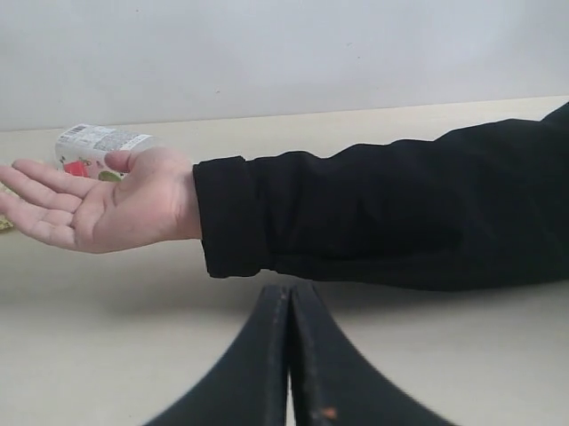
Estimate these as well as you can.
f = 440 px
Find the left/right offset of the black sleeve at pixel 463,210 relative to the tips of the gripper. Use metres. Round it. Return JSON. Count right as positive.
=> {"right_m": 0.11}
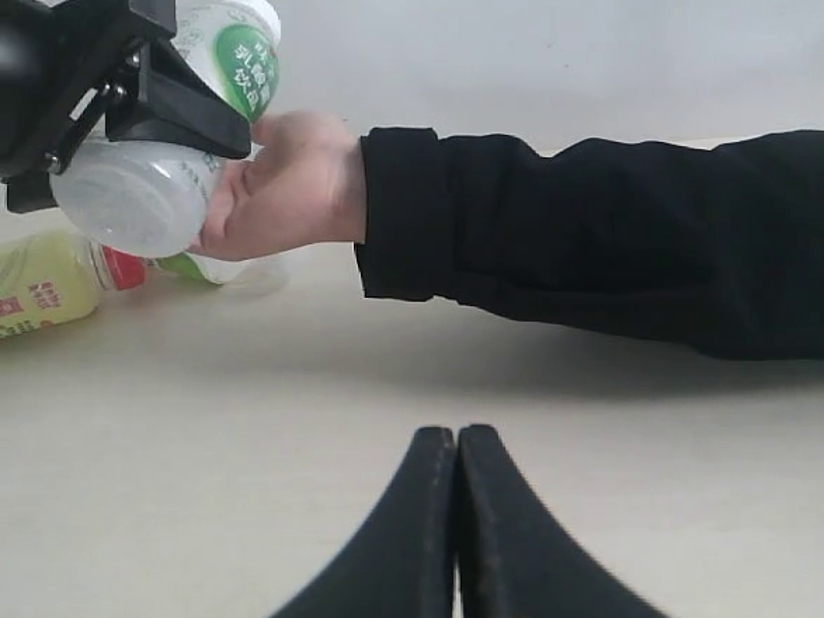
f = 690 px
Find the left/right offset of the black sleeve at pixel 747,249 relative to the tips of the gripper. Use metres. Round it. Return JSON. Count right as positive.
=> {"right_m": 0.14}
